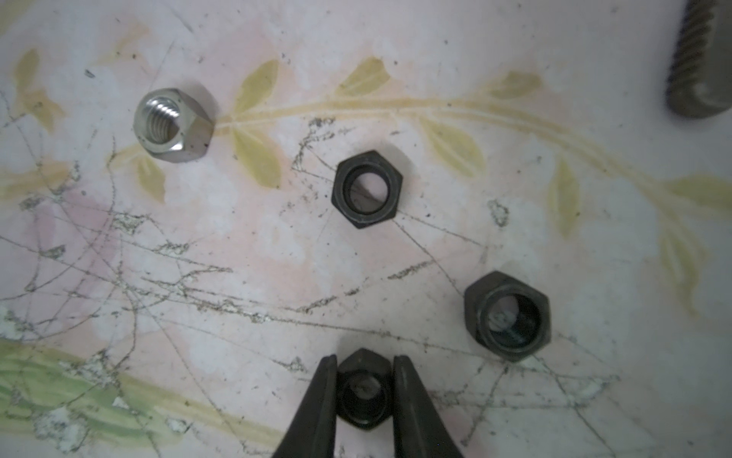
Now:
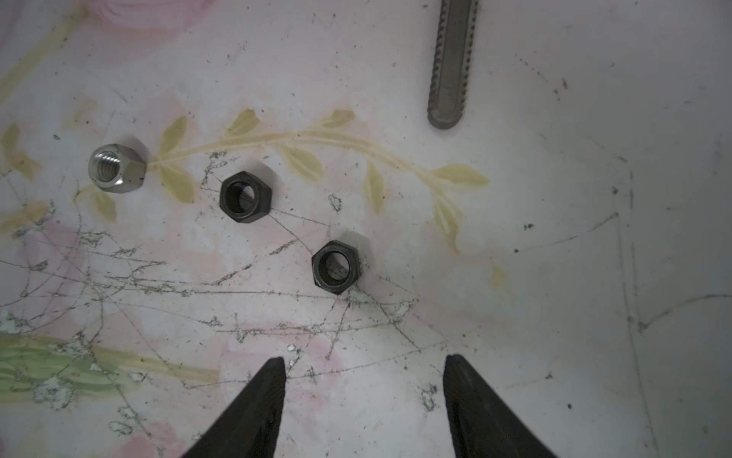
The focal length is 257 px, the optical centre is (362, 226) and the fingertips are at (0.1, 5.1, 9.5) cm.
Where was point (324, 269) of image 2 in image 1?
[485, 316]
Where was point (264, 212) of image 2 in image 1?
[391, 216]
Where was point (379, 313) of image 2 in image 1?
[554, 389]
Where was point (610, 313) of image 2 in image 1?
out of view
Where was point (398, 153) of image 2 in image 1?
[608, 149]
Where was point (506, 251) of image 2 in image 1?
out of view
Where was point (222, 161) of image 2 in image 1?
[327, 132]
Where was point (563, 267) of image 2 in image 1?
out of view
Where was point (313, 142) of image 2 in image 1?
[471, 118]
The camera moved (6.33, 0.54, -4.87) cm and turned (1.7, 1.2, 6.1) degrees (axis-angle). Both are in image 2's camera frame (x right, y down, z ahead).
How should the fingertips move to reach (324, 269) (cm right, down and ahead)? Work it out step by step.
Match in image 1: (485, 316)
Lens distortion: small
Corrected for the turn = (485, 316) rotated by (-1.7, -1.2, -6.1) degrees = (489, 310)
Parallax in x = 489 - 324 = 165 px
Pixels from centre = 489 - 362 = 127 px
Depth = (focal length * move right - pixels from centre * move ahead) / parallax = (257 * 6.33 - 127 * (-4.87)) / 165 = (1626.81 - (-618.49)) / 165 = 2245.3 / 165 = 13.6 cm
Right of the camera ≈ -2.0 cm
Down from the camera ≈ 2.1 cm
From the fingertips = (right, down, depth) - fingertips = (-2.0, 2.1, 13.6) - (0.1, 5.1, 9.5) = (-2.1, -3.0, 4.1) cm
Between the fingers? no
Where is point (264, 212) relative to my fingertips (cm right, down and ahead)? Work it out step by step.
Match in image 1: (391, 216)
Lens distortion: small
Corrected for the turn = (391, 216) rotated by (-1.7, -1.2, -6.1) degrees = (385, 221)
Parallax in x = 385 - 264 = 121 px
Pixels from centre = 385 - 362 = 23 px
Depth = (focal length * move right - pixels from centre * move ahead) / parallax = (257 * 6.33 - 23 * (-4.87)) / 121 = (1626.81 - (-112.01)) / 121 = 1738.82 / 121 = 14.4 cm
Right of the camera = (x - centre x) * depth / focal length = (264 - 362) * 14.4 / 257 = -5.5 cm
Down from the camera = (y - centre y) * depth / focal length = (212 - 226) * 14.4 / 257 = -0.8 cm
From the fingertips = (right, down, depth) - fingertips = (-5.5, -0.8, 14.4) - (0.1, 5.1, 9.5) = (-5.6, -5.9, 4.9) cm
Between the fingers? no
